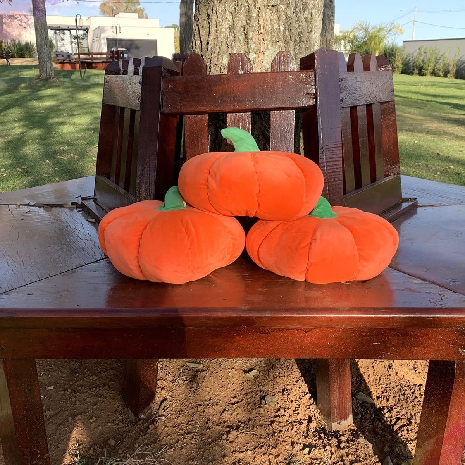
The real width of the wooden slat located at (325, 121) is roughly 0.09 meters.
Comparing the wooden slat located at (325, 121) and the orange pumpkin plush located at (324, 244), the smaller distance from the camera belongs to the orange pumpkin plush.
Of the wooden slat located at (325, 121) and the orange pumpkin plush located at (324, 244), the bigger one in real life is the wooden slat.
